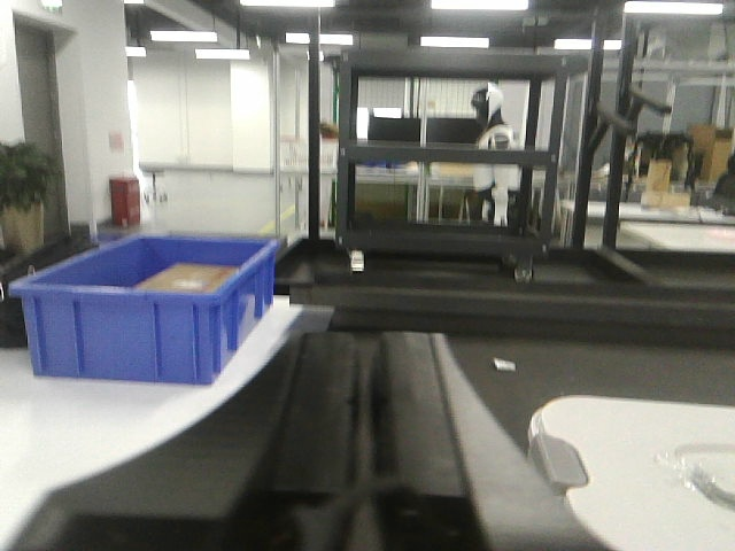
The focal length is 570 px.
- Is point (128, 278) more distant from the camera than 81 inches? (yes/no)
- No.
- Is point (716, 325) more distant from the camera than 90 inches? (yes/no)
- No.
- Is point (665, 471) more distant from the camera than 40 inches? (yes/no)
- No.
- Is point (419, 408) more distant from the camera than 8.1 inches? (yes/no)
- No.
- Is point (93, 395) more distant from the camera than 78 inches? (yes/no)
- No.
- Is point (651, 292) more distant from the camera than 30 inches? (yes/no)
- Yes.
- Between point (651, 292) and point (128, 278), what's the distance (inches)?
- About 43.0 inches.
